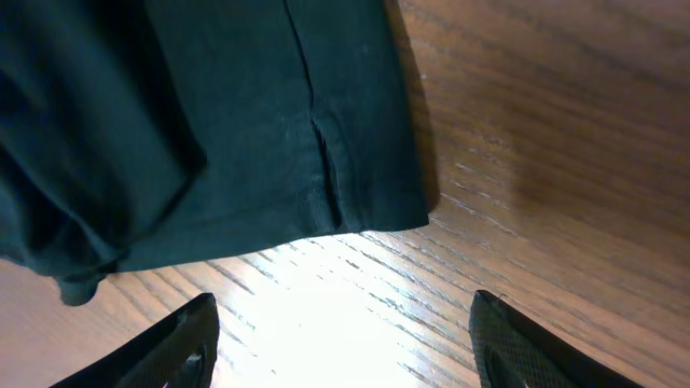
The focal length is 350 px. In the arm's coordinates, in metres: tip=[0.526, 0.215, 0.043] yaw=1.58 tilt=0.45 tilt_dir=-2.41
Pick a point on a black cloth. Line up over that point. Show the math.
Black cloth: at (207, 141)
Going straight down, the gripper lands at: (379, 267)
Gap right in the image ≈ -0.078 m
Gap up in the image ≈ 0.051 m
Image right, in the arm's axes = (cos(yaw), sin(yaw)) = (cos(1.58), sin(1.58)) = (-0.009, 1.000)
Image up, in the arm's axes = (-sin(yaw), cos(yaw)) = (-1.000, -0.009)
Move = gap right · image right + gap up · image up = -0.078 · (-0.009, 1.000) + 0.051 · (-1.000, -0.009) = (-0.050, -0.078) m
New position = tip + move = (0.526, 0.215) + (-0.050, -0.078) = (0.476, 0.137) m
Distance to move = √((-0.050)² + (-0.078)²) = 0.093 m
Lined up to begin with (within 0.02 m)? 0.093 ≥ 0.02, so no
